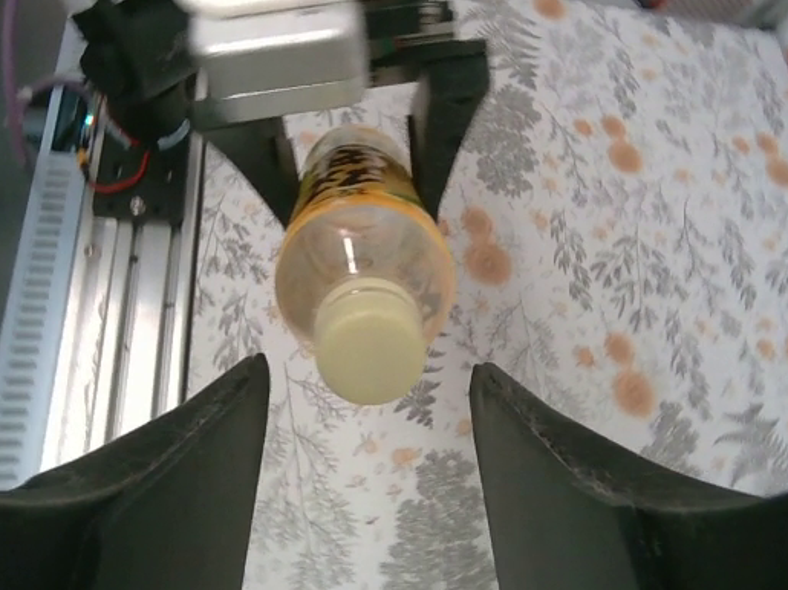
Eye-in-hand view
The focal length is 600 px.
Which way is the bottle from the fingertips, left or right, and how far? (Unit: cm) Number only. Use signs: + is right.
-0.2
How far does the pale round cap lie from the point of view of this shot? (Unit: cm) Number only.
16.0
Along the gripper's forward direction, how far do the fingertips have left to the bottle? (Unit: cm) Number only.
4.4
